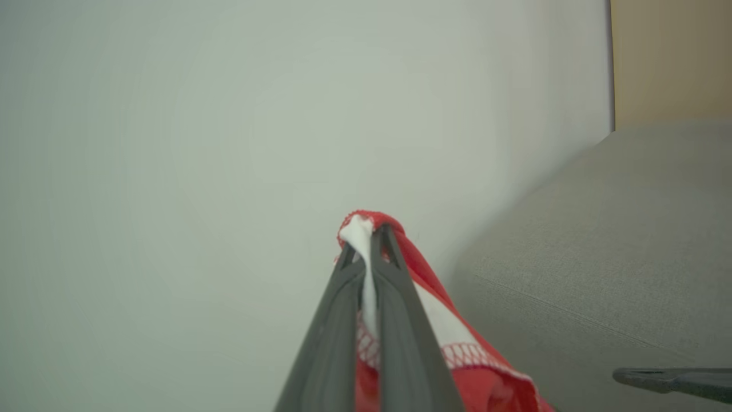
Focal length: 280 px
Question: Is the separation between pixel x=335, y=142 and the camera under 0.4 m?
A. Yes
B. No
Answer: B

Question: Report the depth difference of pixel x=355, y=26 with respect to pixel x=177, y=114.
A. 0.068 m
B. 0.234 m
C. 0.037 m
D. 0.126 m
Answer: D

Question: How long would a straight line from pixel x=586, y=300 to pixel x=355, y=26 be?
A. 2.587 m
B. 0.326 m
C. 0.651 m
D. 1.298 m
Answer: C

